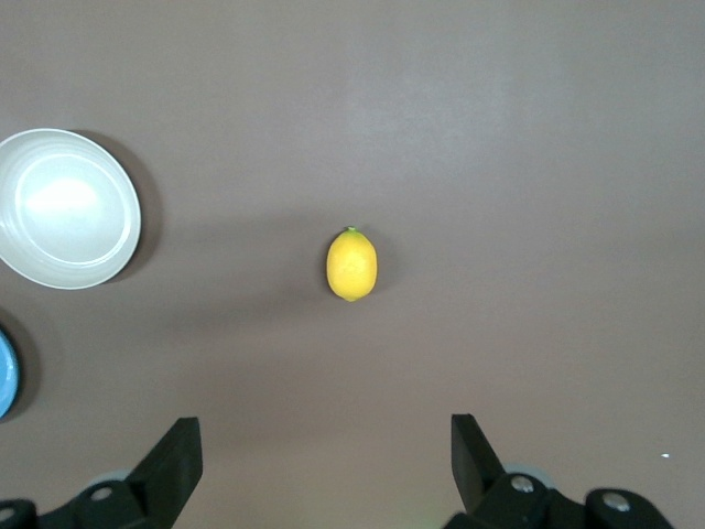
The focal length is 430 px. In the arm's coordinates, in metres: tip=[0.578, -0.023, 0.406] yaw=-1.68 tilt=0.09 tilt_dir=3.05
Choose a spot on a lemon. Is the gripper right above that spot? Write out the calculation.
Lemon: at (350, 267)
Going straight down, the gripper lands at: (342, 254)
Gap right in the image ~ 0.009 m
Gap up in the image ~ -0.013 m
Image right, in the arm's axes = (cos(yaw), sin(yaw)) = (cos(-1.68), sin(-1.68)) = (-0.109, -0.994)
Image up, in the arm's axes = (-sin(yaw), cos(yaw)) = (0.994, -0.109)
Move = gap right * image right + gap up * image up = 0.009 * (-0.109, -0.994) + (-0.013) * (0.994, -0.109) = (-0.014, -0.008) m
New position = tip + move = (0.578, -0.023) + (-0.014, -0.008) = (0.564, -0.031) m
Length of the move = sqrt((-0.014)**2 + (-0.008)**2) = 0.016 m
Lined up (within 0.02 m)? 0.016 < 0.02, so yes
